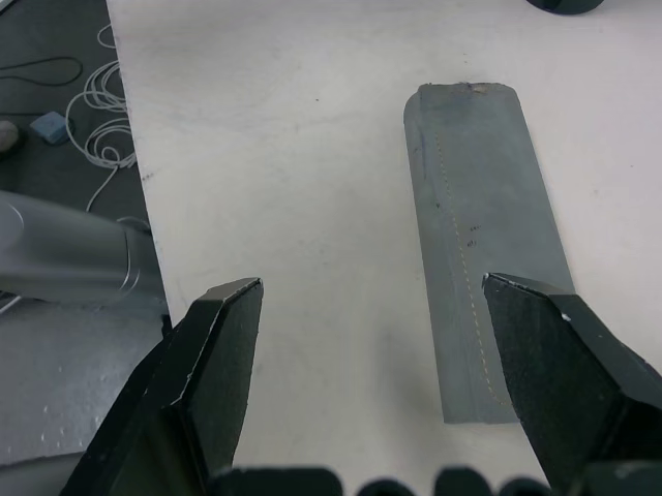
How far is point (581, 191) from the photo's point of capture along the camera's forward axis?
20.0cm

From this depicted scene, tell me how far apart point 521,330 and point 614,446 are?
0.090 ft

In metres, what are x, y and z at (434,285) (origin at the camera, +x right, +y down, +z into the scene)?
(0.046, 0.016, 0.171)

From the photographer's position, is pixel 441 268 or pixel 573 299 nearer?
pixel 573 299

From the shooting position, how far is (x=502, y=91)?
0.211m

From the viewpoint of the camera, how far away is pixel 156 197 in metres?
0.191

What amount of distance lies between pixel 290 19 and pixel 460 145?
128mm

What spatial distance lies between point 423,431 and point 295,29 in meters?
0.220

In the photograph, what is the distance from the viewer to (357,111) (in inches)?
8.47

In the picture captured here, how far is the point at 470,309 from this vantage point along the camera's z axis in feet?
0.519

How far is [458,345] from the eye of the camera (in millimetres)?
156

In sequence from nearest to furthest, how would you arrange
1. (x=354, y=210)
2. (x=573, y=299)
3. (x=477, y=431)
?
(x=573, y=299)
(x=477, y=431)
(x=354, y=210)

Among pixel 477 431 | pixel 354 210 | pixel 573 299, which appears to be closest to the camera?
pixel 573 299

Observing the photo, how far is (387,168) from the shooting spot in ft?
0.659

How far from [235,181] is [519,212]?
13.1 cm

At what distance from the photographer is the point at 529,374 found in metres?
0.081

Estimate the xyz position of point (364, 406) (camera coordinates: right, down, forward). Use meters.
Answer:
(0.015, 0.061, 0.158)

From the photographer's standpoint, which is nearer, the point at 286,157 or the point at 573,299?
the point at 573,299

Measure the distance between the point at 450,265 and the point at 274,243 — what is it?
7.7 centimetres

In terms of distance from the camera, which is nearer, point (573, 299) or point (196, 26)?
point (573, 299)

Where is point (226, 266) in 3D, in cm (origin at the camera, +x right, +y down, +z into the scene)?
(-4.4, 0.8, 17.7)

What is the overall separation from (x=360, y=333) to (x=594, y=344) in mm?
108

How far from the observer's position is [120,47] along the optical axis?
8.80 inches
